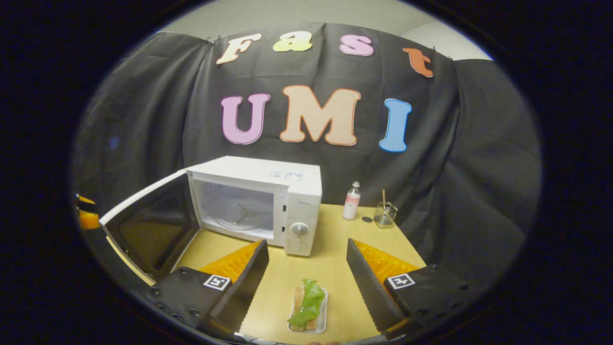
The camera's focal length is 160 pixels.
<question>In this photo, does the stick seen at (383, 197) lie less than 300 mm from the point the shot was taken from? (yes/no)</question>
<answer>No.</answer>
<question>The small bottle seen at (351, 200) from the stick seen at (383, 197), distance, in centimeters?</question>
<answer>17.1 cm.</answer>
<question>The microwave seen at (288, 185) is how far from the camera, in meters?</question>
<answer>0.386 m.</answer>
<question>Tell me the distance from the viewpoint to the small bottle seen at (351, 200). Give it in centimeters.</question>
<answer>62.9 cm.</answer>
